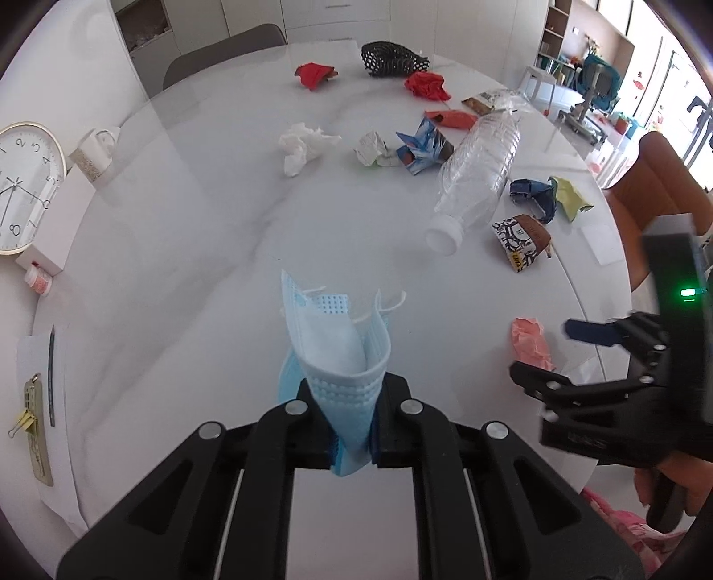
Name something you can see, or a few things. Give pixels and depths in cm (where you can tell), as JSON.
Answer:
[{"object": "clock", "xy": [22, 178]}, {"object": "black net", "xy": [390, 58]}, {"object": "light blue face mask", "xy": [338, 353]}, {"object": "clear plastic bottle", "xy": [476, 173]}, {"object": "orange chair", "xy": [655, 187]}, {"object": "white round table", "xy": [200, 231], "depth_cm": 26.6}]

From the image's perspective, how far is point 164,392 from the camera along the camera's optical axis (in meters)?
0.194

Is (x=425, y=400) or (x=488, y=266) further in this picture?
(x=488, y=266)

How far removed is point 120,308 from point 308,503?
0.279m

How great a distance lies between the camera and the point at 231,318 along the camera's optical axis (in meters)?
0.222

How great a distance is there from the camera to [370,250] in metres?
0.244

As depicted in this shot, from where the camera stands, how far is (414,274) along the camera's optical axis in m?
0.232

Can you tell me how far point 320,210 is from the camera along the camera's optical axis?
266mm

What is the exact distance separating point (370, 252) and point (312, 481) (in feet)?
0.641

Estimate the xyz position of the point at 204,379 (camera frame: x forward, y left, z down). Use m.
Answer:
(0.200, 0.123, 0.074)

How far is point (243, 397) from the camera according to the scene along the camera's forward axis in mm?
193

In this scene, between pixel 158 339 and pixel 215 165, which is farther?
pixel 215 165

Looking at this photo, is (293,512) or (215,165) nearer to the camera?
(293,512)

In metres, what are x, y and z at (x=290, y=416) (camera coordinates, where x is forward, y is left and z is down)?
(0.074, 0.018, 0.037)

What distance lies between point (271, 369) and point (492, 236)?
238 millimetres

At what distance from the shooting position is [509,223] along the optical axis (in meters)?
0.231

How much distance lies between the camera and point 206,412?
0.188 meters

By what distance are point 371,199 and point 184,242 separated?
0.209 meters
